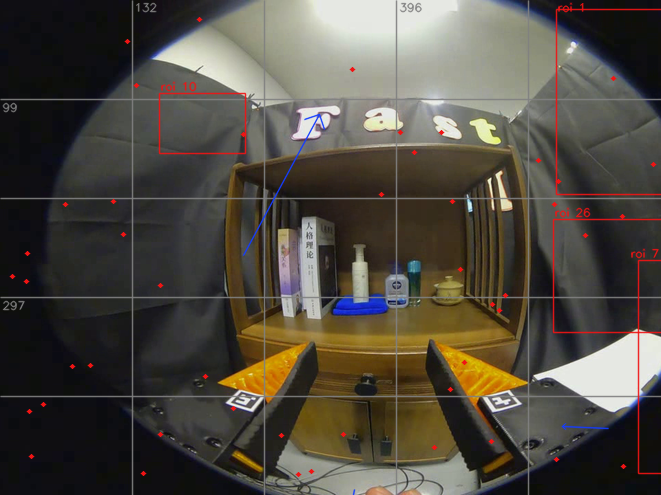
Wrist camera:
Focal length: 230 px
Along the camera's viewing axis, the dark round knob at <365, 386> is 300 millimeters out.
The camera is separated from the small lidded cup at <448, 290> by 506 millimeters.
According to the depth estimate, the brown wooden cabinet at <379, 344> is 352 millimeters from the camera.
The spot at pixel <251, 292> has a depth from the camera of 934 millimeters.
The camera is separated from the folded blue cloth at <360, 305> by 528 millimeters.
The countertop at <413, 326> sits 410 millimeters from the camera.
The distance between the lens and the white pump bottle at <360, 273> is 585 millimeters.
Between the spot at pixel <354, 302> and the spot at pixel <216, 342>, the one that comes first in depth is the spot at pixel <354, 302>.
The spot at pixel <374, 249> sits 680 millimeters from the camera.
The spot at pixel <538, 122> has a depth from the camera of 722 millimeters.
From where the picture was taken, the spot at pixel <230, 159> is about 1061 millimeters away.
